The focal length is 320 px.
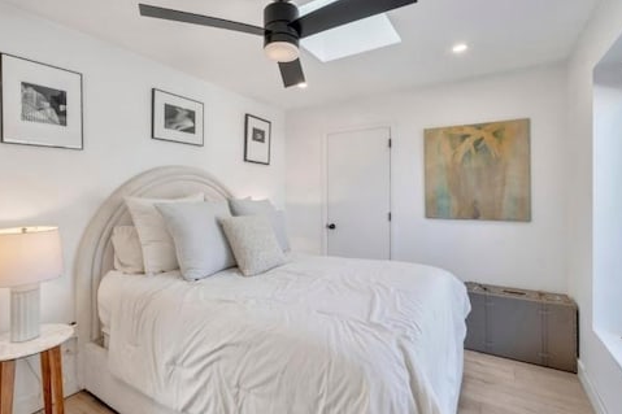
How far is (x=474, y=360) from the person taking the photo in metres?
2.54

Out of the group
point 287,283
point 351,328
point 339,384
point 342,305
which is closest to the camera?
point 339,384

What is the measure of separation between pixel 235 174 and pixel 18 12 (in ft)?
6.35

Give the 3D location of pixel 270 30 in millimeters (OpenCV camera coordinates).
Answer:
(-196, -846, 1566)

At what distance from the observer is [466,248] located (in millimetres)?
3039

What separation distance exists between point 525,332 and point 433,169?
1572 mm

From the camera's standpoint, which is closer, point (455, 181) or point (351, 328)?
point (351, 328)

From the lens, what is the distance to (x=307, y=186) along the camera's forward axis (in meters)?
3.95

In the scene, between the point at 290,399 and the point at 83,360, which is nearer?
the point at 290,399

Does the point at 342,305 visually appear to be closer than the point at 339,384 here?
No

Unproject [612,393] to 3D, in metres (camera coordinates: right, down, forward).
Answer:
(1.57, 0.98, 1.68)

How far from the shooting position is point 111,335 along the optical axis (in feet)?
5.94

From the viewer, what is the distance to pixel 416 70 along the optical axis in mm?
2826

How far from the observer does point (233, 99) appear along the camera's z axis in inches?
132

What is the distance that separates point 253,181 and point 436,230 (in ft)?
6.60

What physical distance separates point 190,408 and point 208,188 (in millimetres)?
1955

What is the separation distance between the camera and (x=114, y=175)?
7.67 feet

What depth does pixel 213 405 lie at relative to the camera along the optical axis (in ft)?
4.25

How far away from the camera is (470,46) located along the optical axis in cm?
238

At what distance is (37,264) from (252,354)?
1.23 meters

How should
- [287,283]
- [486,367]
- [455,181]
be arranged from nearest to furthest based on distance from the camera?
[287,283], [486,367], [455,181]

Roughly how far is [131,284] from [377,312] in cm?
142

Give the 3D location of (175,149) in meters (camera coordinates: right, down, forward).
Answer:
(-1.17, -0.49, 2.78)
